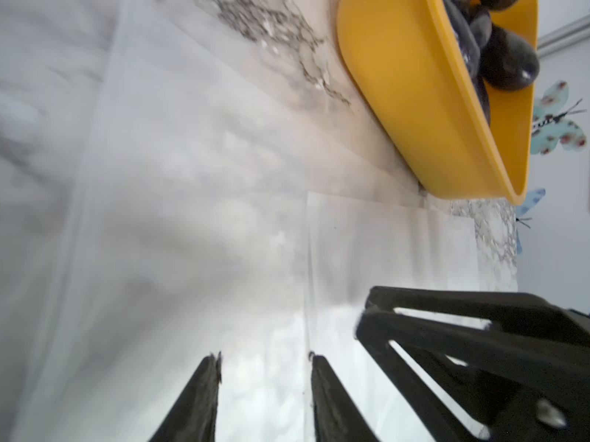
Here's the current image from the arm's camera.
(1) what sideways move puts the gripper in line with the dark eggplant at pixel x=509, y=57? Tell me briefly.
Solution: That's 274 mm right.
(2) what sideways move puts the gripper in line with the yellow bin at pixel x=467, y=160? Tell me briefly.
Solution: That's 170 mm right.
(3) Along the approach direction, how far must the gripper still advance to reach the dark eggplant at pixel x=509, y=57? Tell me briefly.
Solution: I'd say 259 mm.
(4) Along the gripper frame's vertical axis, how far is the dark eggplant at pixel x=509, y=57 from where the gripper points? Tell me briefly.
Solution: Shift 120 mm up.
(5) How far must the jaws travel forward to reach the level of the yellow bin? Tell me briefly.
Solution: The yellow bin: 142 mm.
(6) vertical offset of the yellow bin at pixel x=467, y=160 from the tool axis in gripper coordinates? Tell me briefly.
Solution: Shift 41 mm up.
